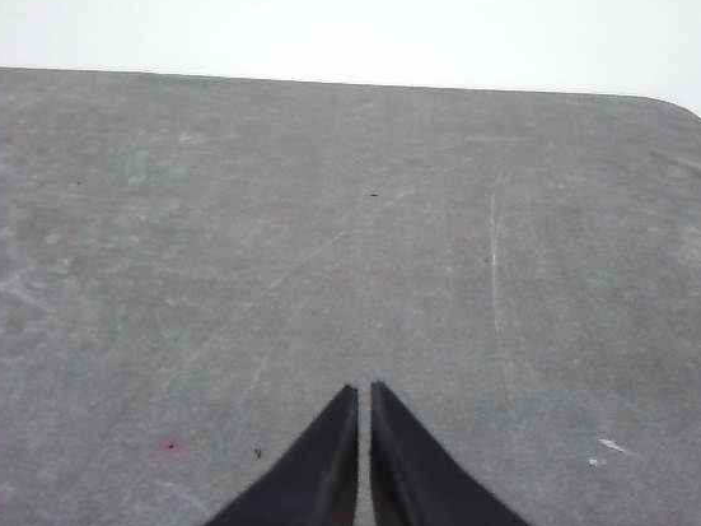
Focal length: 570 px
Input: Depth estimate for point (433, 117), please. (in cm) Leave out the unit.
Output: 61.0
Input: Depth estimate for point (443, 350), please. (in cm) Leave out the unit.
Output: 30.6
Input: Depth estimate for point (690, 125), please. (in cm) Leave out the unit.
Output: 62.5
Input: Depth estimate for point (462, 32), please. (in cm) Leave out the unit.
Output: 66.0
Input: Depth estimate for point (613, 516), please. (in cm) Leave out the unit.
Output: 22.9
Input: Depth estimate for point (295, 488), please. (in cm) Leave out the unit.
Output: 8.2
